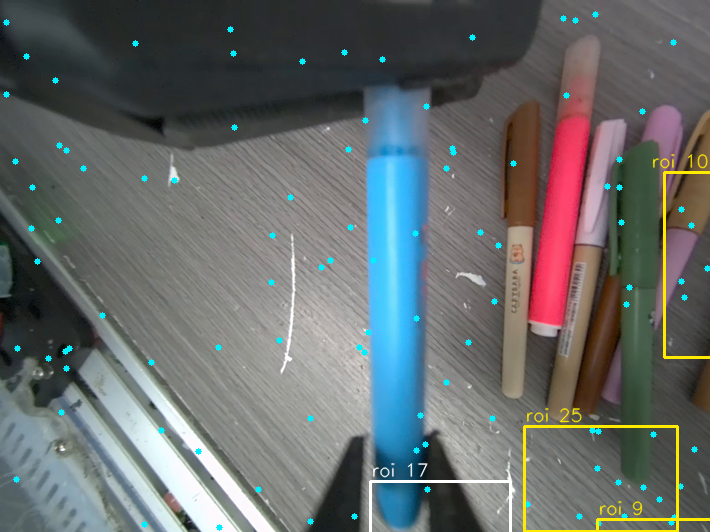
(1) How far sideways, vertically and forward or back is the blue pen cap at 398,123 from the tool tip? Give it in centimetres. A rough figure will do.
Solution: 0 centimetres right, 9 centimetres up, 1 centimetre forward
